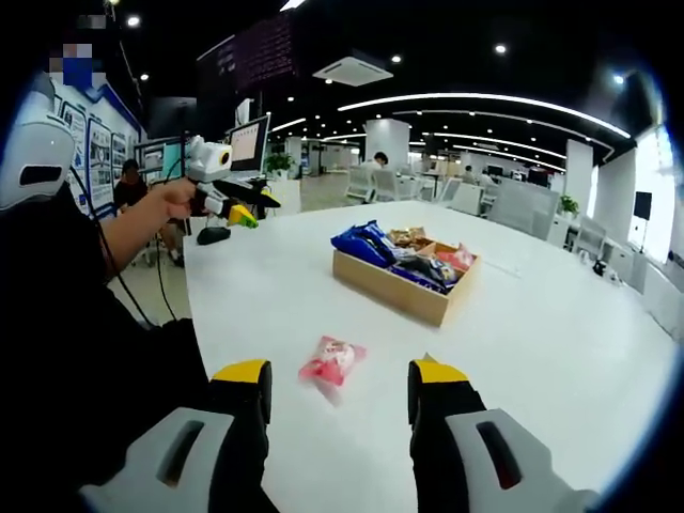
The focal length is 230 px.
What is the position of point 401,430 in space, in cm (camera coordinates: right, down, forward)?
(5.1, 14.3, 14.4)

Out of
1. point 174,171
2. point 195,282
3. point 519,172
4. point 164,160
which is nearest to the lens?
point 195,282

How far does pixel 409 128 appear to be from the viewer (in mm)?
4774

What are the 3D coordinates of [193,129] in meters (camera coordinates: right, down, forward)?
(-1.092, -0.971, 1.211)

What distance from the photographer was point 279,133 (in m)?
4.770

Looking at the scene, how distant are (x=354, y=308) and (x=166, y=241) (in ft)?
8.355

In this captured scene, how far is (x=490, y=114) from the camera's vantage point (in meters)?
3.248

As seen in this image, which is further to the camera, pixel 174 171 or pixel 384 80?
pixel 384 80

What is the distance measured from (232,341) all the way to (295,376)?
92mm

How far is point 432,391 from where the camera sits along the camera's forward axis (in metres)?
0.073

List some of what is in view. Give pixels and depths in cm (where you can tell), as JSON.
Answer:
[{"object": "white table", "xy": [555, 352]}, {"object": "pink sweet packet", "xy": [332, 360], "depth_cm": 19.4}, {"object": "wooden box", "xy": [398, 292], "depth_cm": 30.3}]

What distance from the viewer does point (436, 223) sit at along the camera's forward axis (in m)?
0.769

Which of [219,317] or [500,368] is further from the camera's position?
[219,317]

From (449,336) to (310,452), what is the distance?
21.1 cm

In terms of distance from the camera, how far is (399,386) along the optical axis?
0.188 meters

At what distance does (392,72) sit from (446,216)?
10.311ft

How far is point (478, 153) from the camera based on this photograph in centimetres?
439.4

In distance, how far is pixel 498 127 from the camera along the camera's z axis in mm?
3846
